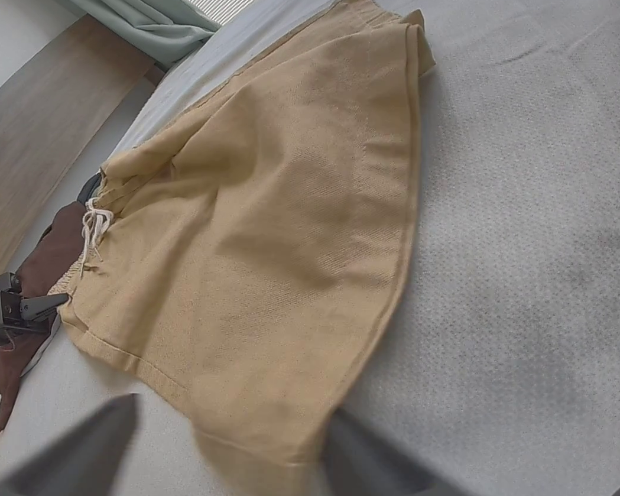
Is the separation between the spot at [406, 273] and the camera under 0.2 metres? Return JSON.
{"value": true}
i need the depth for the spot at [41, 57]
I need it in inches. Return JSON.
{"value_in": 28.3}
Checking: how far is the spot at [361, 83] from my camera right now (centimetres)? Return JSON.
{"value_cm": 13.9}
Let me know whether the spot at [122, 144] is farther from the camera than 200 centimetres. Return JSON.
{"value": false}
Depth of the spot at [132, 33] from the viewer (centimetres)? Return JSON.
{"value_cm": 90.8}
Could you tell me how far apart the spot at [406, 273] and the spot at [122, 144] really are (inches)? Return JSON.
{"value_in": 36.7}
